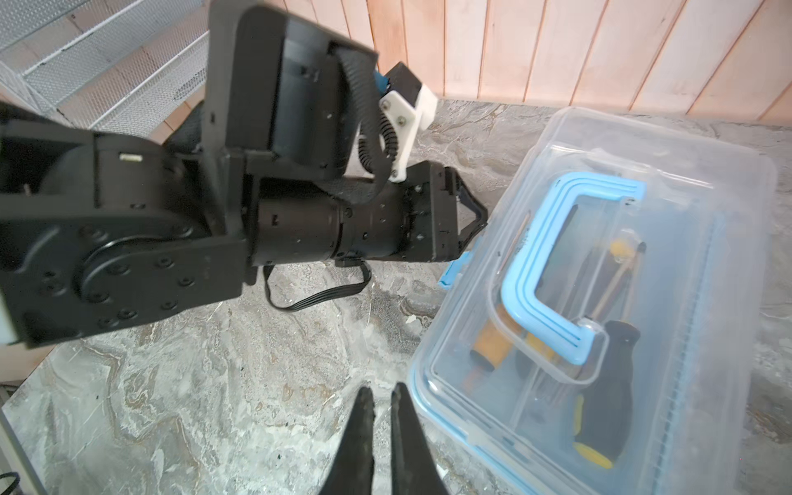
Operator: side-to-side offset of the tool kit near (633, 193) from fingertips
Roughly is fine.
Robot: Right: 15cm.
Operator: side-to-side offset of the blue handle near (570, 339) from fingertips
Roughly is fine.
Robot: Right: 10cm.
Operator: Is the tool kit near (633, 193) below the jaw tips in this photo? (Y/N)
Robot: N.
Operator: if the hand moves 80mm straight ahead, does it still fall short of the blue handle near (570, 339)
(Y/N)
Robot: N.
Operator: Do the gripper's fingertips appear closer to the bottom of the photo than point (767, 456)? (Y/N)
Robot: N.
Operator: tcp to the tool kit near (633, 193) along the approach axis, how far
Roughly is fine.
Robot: About 9cm.
